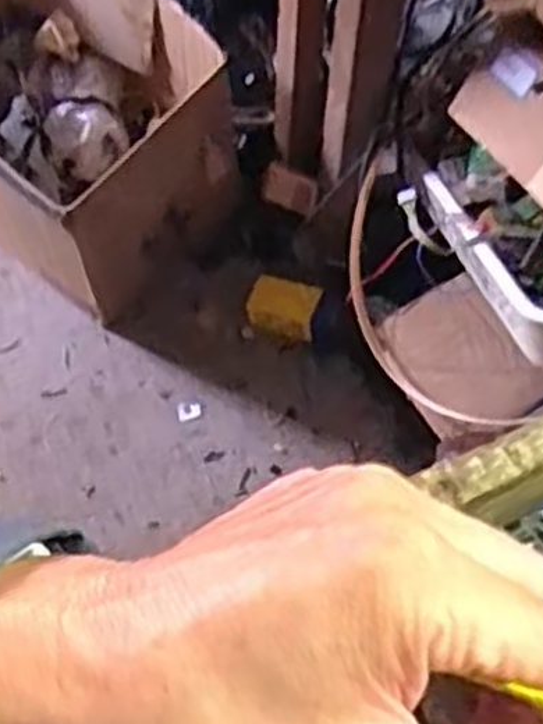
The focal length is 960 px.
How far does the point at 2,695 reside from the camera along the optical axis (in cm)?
22.0

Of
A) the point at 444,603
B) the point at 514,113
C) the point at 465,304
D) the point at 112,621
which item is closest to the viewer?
the point at 444,603

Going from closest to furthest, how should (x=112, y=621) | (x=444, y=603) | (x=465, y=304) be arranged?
(x=444, y=603)
(x=112, y=621)
(x=465, y=304)

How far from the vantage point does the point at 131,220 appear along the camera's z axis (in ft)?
3.75

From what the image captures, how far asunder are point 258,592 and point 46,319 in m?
0.96

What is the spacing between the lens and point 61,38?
3.655ft

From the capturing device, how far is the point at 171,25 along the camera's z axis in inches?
39.71

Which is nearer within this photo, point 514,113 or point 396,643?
point 396,643

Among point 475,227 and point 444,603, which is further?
point 475,227

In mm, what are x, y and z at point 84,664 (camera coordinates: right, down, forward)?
(-42, 68, 216)

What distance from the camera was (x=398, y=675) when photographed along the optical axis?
20.8 centimetres

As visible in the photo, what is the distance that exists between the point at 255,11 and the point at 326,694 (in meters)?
1.11

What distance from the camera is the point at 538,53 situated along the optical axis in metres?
0.77

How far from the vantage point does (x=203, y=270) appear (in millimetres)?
1174

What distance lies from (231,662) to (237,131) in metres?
1.05

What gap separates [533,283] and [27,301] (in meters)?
0.60

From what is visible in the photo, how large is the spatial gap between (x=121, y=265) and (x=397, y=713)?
39.93 inches

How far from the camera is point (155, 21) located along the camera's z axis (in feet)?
3.39

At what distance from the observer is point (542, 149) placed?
76.7 cm

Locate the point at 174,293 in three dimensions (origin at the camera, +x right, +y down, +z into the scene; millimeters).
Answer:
(-122, -87, 1202)

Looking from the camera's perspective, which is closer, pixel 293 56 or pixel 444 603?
pixel 444 603

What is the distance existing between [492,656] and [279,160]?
39.19 inches

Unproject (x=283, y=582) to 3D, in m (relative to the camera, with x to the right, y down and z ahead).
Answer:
(0.003, 0.048, 0.209)
